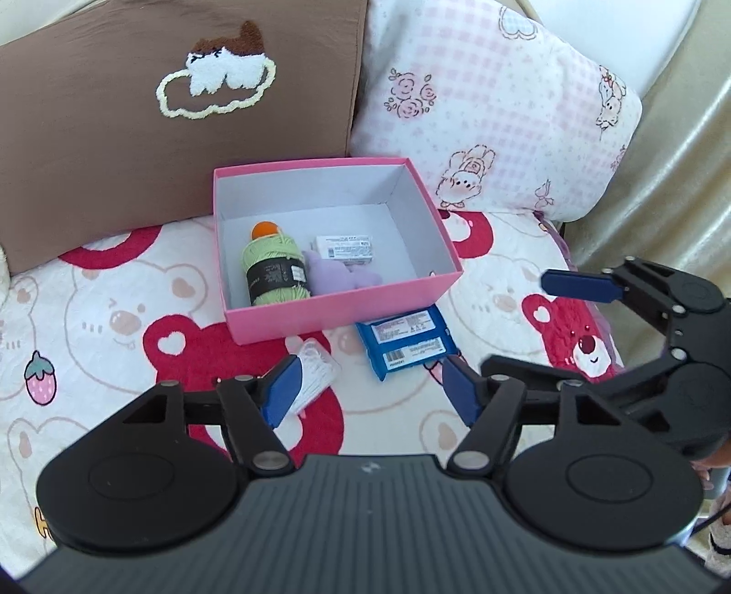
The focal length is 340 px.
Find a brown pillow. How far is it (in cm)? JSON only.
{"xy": [125, 102], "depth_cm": 30.4}
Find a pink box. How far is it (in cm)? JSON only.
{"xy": [379, 198], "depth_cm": 56.7}
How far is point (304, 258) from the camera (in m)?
0.461
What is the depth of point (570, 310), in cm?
56.8
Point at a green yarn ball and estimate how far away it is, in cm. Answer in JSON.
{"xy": [270, 246], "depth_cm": 40.3}
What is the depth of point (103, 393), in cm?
31.7
